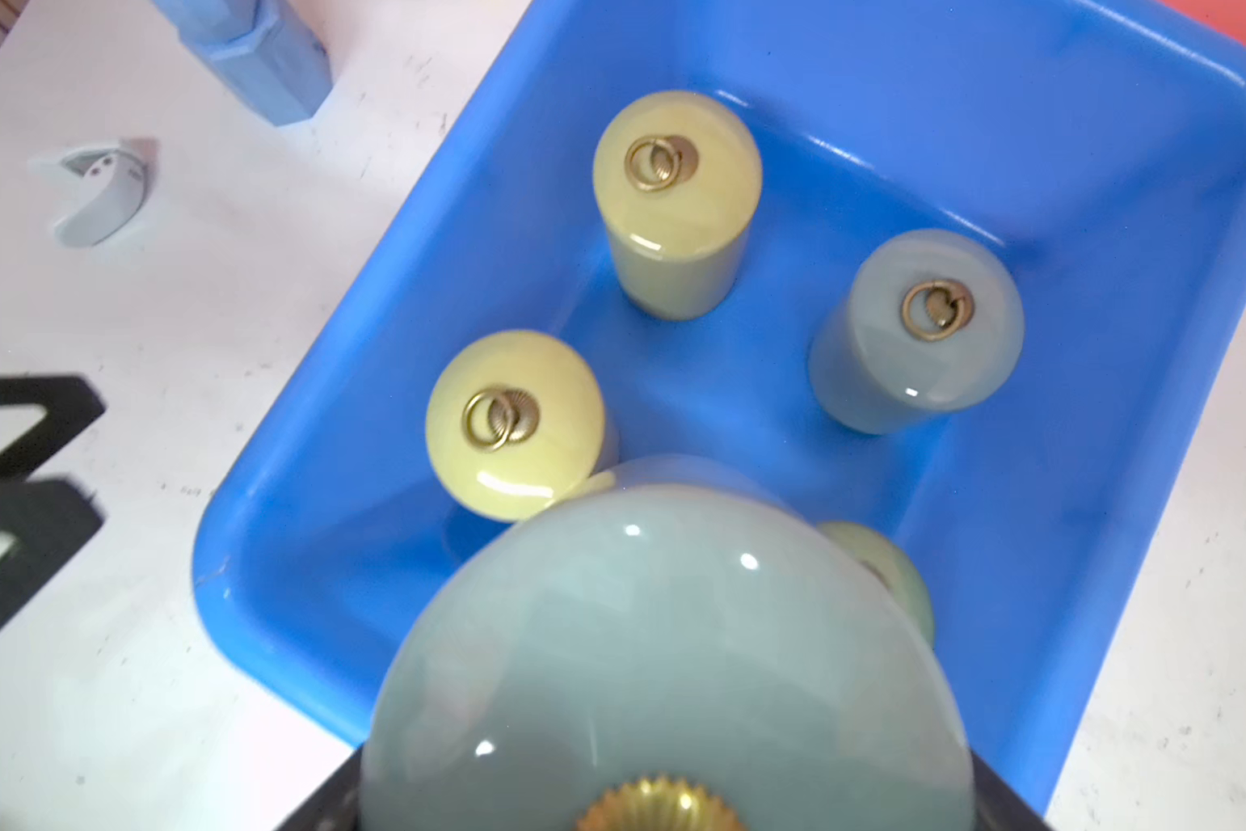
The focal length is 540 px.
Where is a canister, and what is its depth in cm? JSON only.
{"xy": [675, 165], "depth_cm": 25.2}
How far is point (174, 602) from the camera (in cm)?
31.3
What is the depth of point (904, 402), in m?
0.246
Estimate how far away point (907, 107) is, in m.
0.306
